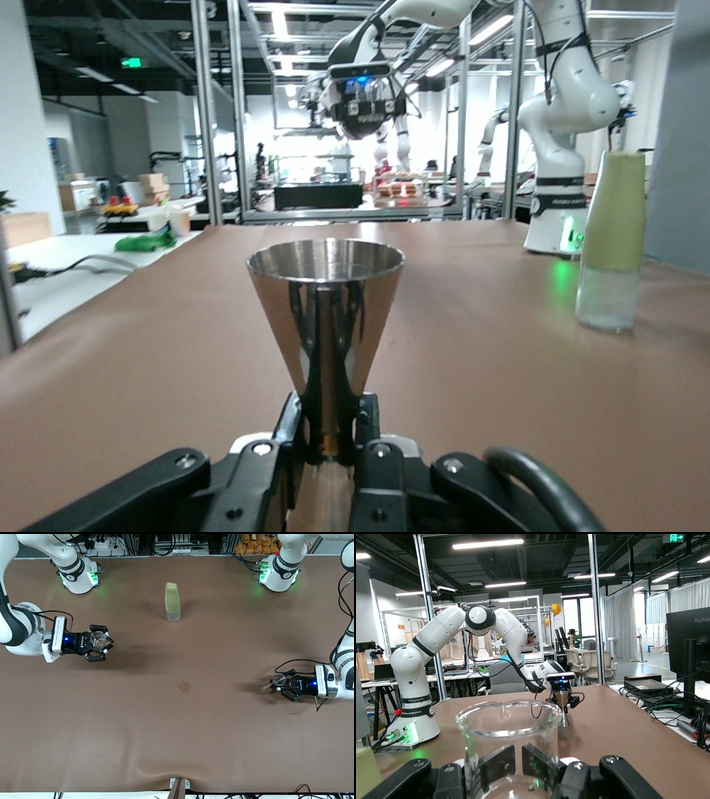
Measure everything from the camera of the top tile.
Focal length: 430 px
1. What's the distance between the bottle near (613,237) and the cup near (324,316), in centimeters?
approximately 54.9 centimeters
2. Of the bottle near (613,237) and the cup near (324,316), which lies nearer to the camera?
the cup
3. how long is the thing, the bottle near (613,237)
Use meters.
approximately 0.231 meters
